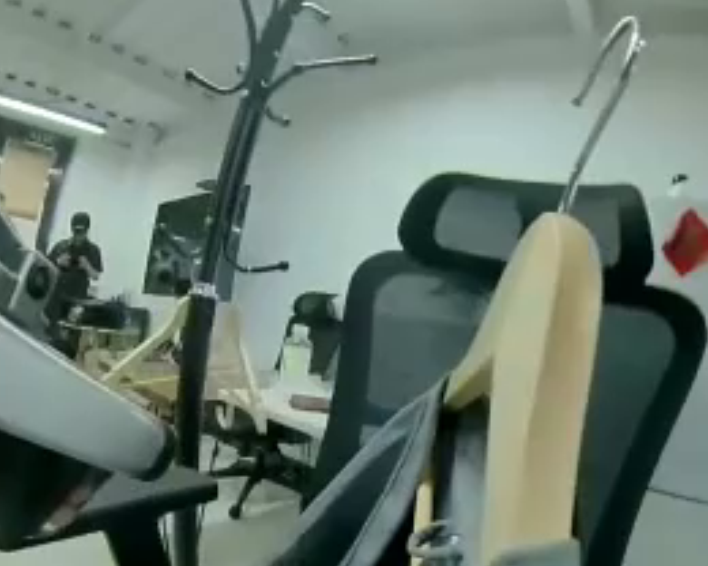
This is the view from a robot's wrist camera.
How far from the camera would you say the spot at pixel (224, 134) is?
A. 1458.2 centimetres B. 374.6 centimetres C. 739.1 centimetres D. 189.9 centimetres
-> B
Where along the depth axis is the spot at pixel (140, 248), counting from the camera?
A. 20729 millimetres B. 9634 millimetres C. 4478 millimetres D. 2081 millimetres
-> C
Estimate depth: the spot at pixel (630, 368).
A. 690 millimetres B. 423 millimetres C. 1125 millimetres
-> B
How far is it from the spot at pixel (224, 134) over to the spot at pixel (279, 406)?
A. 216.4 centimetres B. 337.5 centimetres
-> B
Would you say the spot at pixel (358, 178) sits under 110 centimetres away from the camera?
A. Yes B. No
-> B
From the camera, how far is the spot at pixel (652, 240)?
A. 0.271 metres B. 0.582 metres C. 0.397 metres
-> C
